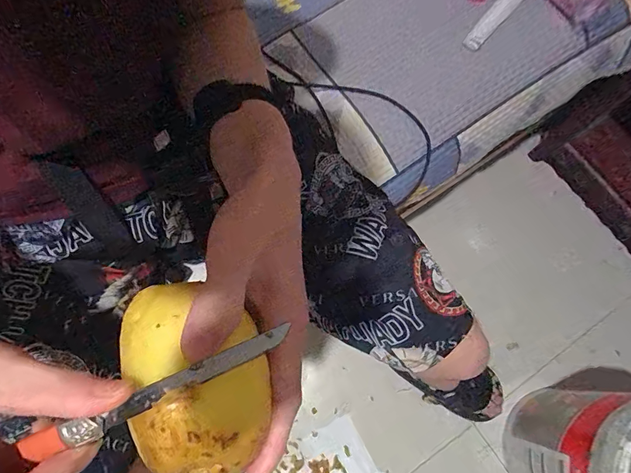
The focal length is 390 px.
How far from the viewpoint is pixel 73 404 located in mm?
152

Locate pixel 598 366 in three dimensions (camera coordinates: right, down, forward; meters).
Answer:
(0.683, 0.318, 0.943)

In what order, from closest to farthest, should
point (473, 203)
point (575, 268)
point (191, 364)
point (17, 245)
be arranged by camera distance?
point (191, 364) < point (17, 245) < point (575, 268) < point (473, 203)

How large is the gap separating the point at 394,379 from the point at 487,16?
2.413 ft

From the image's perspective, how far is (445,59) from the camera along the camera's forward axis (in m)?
0.66

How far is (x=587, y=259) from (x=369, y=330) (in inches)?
37.52

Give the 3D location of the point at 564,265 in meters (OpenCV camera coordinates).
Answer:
(0.719, 0.088, 1.143)

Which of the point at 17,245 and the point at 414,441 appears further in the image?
the point at 414,441

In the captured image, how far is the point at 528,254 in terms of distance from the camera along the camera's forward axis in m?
1.23

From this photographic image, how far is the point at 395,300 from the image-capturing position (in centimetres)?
41.0

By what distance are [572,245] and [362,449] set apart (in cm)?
79.9

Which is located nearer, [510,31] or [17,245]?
[17,245]

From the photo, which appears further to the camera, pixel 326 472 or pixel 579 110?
pixel 579 110

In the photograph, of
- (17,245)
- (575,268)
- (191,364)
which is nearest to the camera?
(191,364)

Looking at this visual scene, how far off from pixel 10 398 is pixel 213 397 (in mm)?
81

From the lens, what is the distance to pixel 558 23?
2.176 feet

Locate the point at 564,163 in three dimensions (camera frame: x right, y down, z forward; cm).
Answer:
(67.2, -19.4, 108.5)

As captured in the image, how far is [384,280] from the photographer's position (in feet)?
1.35

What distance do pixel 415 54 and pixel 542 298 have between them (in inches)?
36.67

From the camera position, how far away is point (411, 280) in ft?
1.38

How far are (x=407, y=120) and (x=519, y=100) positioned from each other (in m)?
0.22

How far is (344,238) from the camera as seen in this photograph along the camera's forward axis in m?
0.42

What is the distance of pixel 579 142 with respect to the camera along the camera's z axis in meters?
1.02
